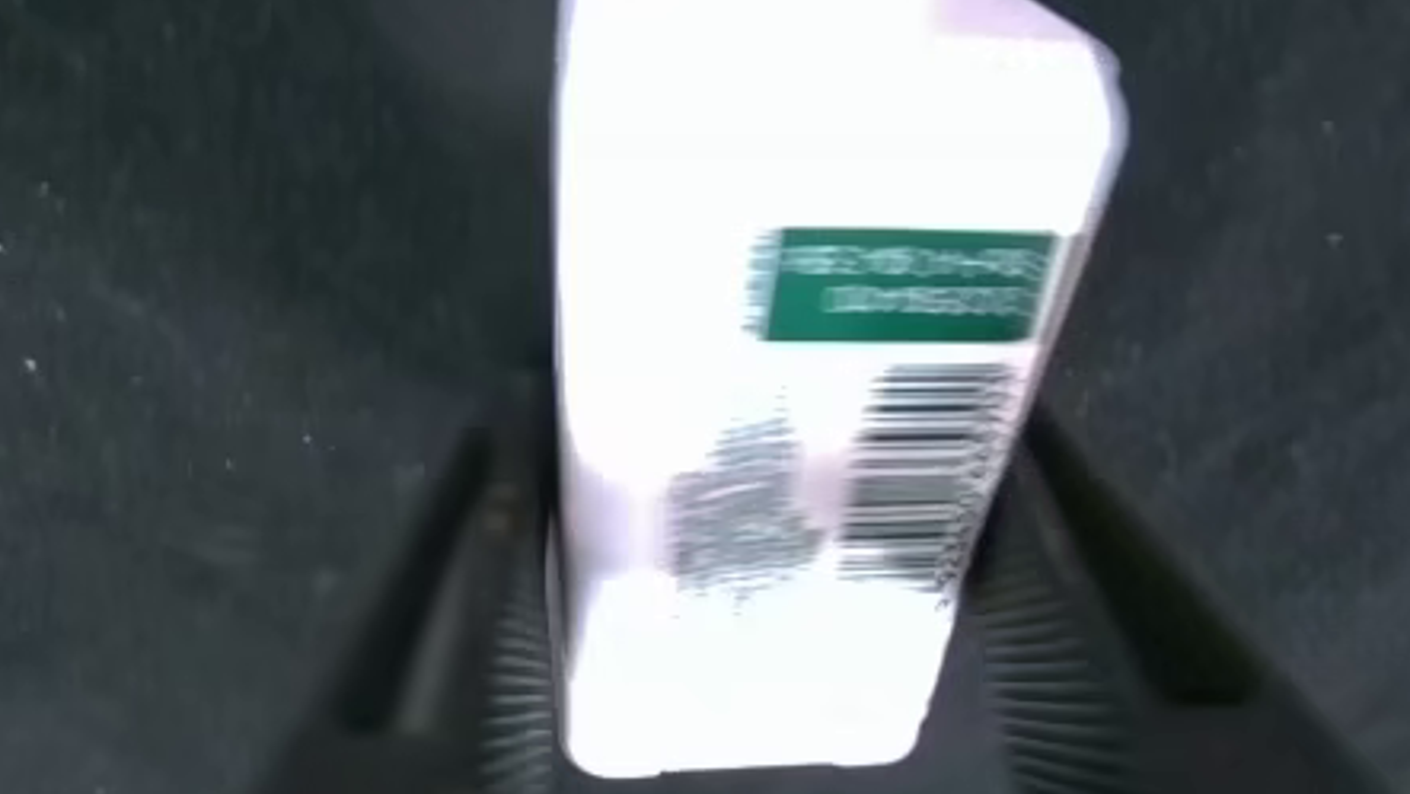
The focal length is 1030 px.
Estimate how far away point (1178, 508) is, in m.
0.154
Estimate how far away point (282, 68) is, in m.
0.102
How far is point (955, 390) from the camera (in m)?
0.087
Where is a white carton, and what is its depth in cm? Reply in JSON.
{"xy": [846, 132], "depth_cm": 7.4}
